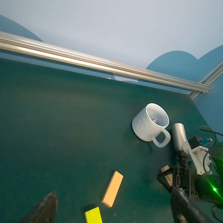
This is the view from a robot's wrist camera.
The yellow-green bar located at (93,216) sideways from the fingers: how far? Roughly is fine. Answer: 40 mm left
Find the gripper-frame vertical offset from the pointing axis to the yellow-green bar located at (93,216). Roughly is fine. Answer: 195 mm down
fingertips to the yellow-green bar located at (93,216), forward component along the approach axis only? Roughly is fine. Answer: 95 mm
